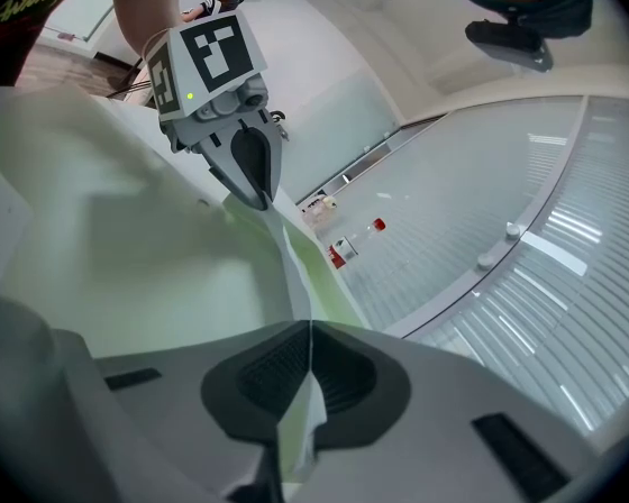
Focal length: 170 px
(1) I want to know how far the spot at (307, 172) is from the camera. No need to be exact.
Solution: roughly 72 in
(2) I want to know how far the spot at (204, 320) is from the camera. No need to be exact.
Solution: roughly 5 in
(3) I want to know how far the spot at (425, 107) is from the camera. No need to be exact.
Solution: roughly 59 in
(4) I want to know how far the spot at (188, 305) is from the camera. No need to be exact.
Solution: roughly 5 in
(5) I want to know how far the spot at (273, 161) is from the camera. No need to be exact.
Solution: roughly 7 in
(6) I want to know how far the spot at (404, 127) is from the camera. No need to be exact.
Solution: roughly 64 in
